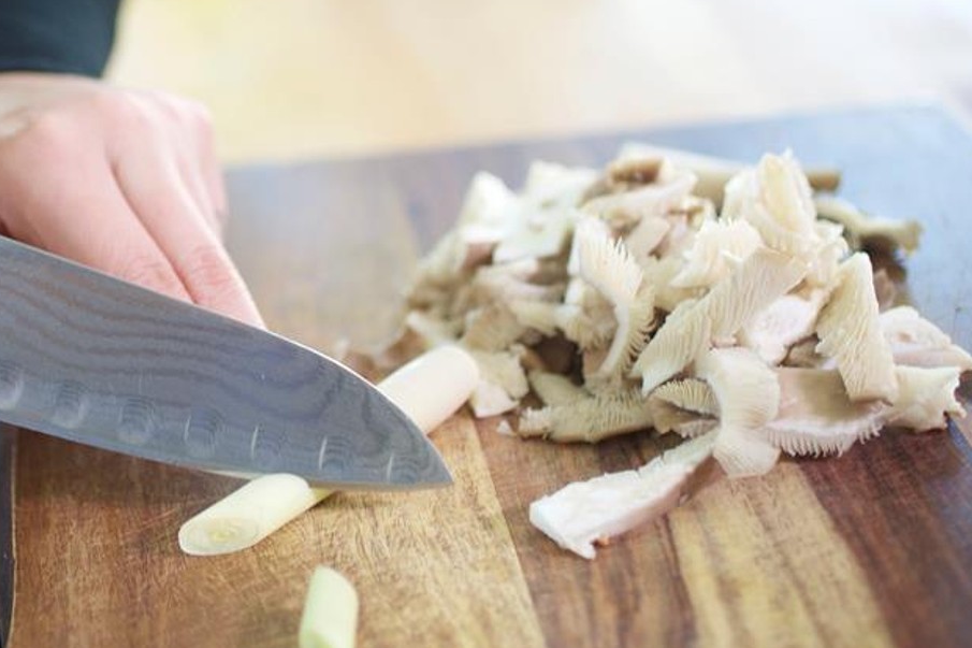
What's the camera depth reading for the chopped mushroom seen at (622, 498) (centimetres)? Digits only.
60.2
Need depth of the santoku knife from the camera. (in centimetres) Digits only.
62.1
